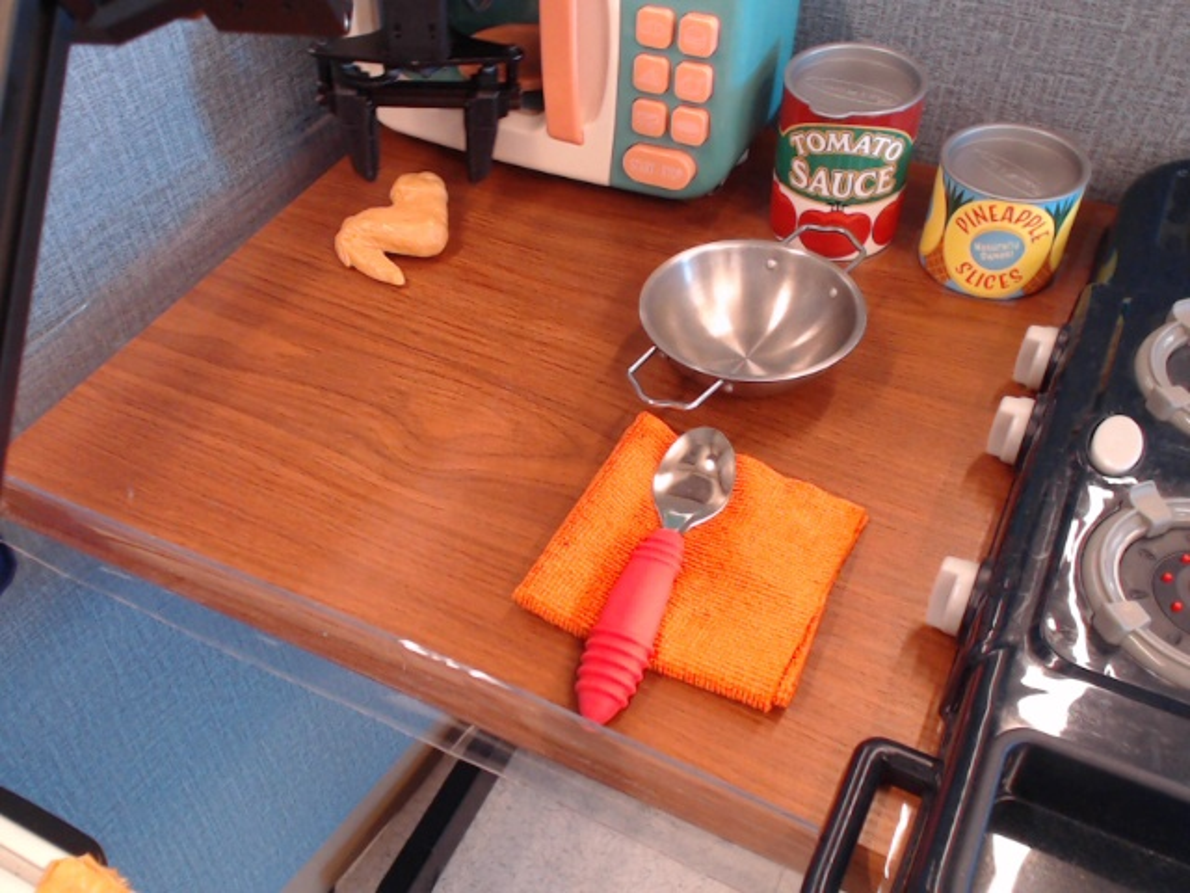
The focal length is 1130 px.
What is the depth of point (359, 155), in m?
0.58
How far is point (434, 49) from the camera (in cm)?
54.7
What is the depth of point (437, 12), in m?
0.54
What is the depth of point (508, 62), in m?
0.56
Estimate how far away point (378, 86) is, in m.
0.57
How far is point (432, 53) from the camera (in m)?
0.55
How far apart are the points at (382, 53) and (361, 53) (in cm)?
1.0
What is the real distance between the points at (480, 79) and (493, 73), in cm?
0.7
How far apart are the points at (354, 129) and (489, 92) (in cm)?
7.2
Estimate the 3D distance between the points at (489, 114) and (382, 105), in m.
0.06
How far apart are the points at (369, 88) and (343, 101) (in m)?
0.02
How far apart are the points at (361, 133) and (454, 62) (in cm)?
6.1
